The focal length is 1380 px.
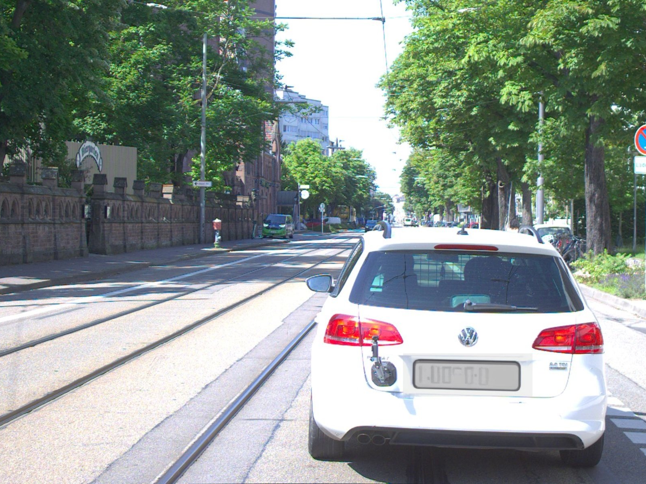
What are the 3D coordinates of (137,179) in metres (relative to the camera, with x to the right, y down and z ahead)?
(-7.28, -2.44, 54.29)

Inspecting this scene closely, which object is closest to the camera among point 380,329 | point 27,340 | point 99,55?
point 380,329

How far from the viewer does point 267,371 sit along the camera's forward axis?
13.8 m

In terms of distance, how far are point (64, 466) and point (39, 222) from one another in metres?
32.1

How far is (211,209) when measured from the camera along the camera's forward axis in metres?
73.1

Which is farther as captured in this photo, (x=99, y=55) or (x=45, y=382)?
(x=99, y=55)

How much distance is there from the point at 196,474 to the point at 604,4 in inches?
821

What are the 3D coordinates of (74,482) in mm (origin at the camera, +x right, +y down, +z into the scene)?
(-1418, 1365, 7885)

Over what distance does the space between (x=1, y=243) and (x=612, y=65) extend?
1637 cm

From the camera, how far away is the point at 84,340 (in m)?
16.6

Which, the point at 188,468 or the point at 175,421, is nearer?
the point at 188,468

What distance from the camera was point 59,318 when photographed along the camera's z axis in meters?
20.2

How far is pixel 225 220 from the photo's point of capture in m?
77.6

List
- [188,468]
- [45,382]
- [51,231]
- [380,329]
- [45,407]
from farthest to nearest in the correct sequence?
[51,231] → [45,382] → [45,407] → [188,468] → [380,329]

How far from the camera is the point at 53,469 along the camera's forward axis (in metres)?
8.16

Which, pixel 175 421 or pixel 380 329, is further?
pixel 175 421

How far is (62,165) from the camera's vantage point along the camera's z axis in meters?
46.8

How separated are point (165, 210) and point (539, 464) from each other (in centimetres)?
5326

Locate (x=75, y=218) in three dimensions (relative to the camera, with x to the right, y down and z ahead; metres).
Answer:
(-7.86, -0.75, 43.86)

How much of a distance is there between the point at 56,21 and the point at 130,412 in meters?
36.7

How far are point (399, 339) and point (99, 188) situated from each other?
144 ft

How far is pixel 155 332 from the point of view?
1811cm

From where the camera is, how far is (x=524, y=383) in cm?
712
